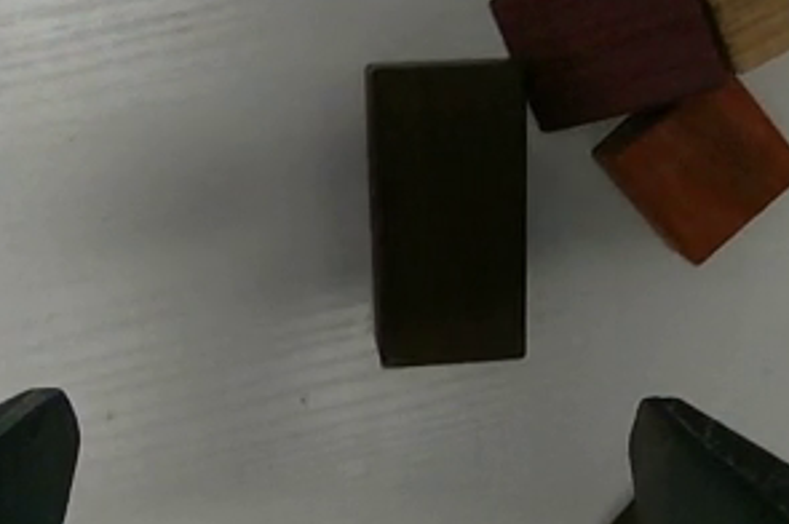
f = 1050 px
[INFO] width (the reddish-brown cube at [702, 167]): 3 cm.
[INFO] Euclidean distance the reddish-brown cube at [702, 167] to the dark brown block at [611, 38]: 3 cm.
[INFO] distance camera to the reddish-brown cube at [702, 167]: 20 cm.
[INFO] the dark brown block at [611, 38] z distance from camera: 19 cm.
